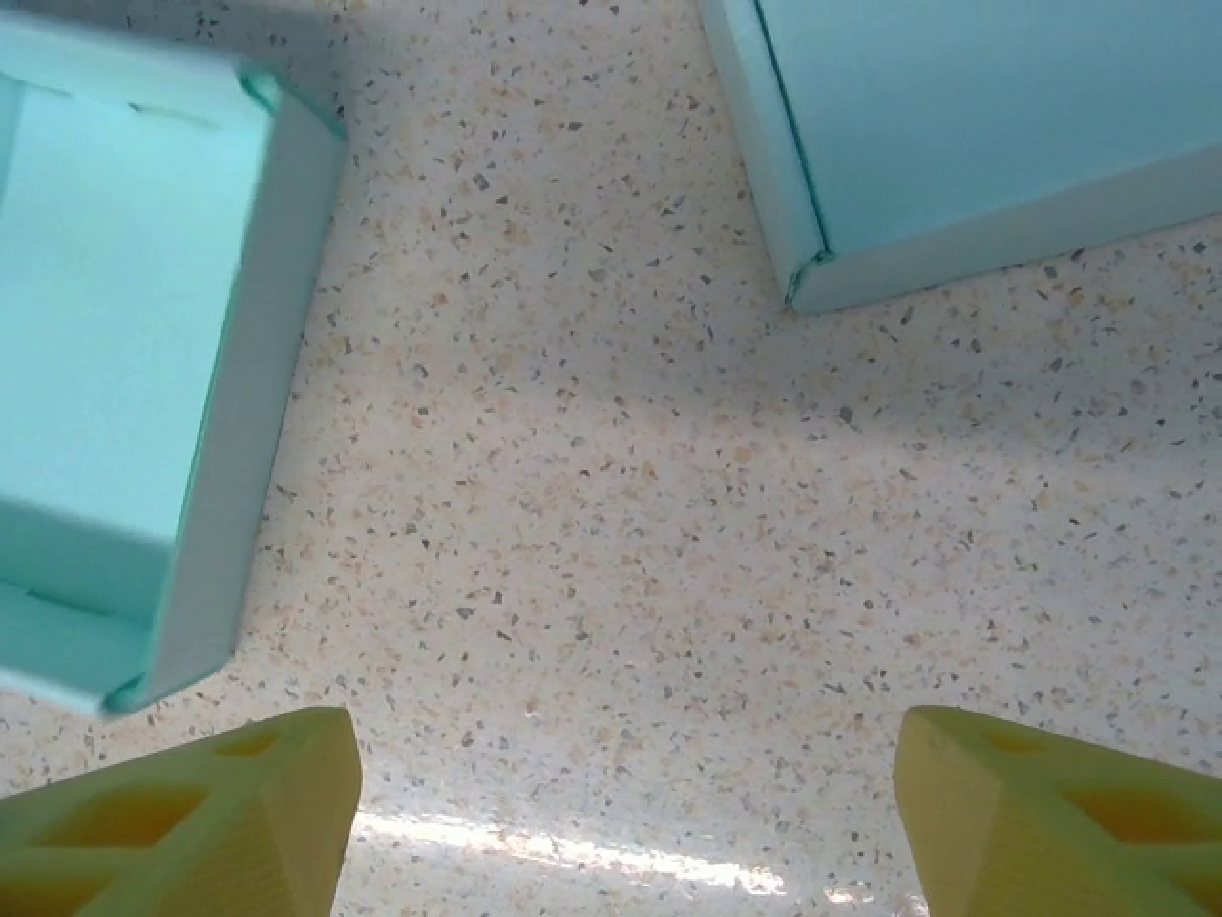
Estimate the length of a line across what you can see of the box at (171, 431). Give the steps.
True size ≈ 15.0 cm
Opposite edges: (171, 44), (171, 692)
Size in pixels = 692 − 44 = 648 px
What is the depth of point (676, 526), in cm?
19.1
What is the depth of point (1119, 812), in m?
0.071
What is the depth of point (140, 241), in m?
0.208
